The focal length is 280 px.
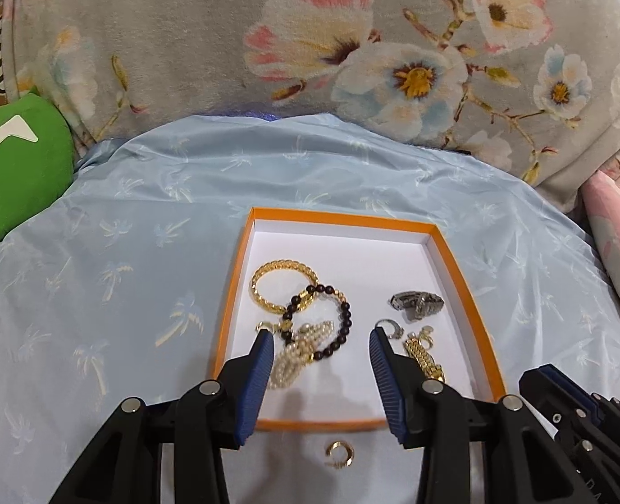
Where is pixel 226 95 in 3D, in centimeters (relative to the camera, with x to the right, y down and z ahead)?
(-13.2, -24.7, 37.4)

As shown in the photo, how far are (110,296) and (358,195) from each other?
1.007 ft

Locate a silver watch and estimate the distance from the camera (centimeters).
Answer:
(417, 303), 22.2 centimeters

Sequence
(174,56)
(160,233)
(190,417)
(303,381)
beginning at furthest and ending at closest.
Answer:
(174,56)
(160,233)
(303,381)
(190,417)

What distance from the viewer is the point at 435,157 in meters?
0.41

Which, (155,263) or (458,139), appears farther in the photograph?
(458,139)

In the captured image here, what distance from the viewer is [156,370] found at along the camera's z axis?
0.560 feet

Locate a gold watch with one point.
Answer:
(424, 357)

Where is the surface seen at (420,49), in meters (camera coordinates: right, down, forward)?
(0.158, -0.299, 0.303)

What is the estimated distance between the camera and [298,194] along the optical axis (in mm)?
348

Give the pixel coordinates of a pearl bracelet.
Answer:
[303,353]

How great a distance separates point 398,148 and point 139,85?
428 millimetres

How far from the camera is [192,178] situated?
34.7cm

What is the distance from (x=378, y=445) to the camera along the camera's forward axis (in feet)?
0.49

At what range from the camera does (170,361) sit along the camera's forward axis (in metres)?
0.18

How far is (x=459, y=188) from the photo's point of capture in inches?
14.74

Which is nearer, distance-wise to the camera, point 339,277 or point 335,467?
point 335,467

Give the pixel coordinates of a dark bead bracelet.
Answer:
(345, 317)

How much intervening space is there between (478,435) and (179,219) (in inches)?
13.16

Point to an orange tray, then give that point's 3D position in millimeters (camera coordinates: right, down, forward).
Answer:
[466,296], at (144, 40, 224)

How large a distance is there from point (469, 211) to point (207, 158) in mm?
385

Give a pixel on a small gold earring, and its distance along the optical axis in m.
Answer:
(339, 454), 0.143 m

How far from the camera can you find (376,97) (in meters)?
0.38
